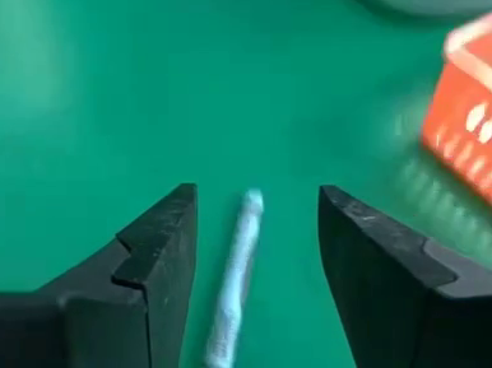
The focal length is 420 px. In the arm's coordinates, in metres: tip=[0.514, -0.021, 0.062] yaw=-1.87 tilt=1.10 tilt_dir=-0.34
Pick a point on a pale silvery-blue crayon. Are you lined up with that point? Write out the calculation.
Pale silvery-blue crayon: pixel (236, 280)
Where the gripper would land if it went straight down: (245, 286)
Gap right in the picture ≈ -0.004 m
Gap up in the picture ≈ 0.002 m
Picture right, in the arm's axes = (cos(yaw), sin(yaw)) = (cos(-1.87), sin(-1.87)) = (-0.295, -0.956)
Picture up, in the arm's axes = (-sin(yaw), cos(yaw)) = (0.956, -0.295)
Move = gap right * picture right + gap up * picture up = -0.004 * (-0.295, -0.956) + 0.002 * (0.956, -0.295) = (0.003, 0.003) m
Goal = tip + move = (0.514, -0.021) + (0.003, 0.003) = (0.517, -0.018) m
Length of the move = sqrt(0.003^2 + 0.003^2) = 0.004 m
Lined up (within 0.02 m)? 0.004 < 0.02, so yes
